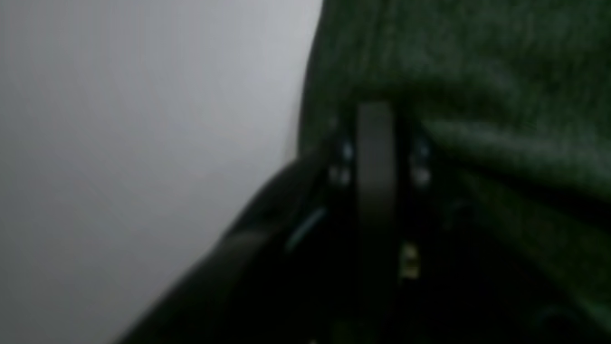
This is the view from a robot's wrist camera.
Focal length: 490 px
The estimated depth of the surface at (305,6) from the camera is 12.8 cm.
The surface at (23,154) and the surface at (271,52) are 7.3 cm apart.
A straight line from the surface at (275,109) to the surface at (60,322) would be 7.8 cm long.
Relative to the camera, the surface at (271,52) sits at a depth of 12.9 cm.
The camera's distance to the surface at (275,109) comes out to 12.8 cm.
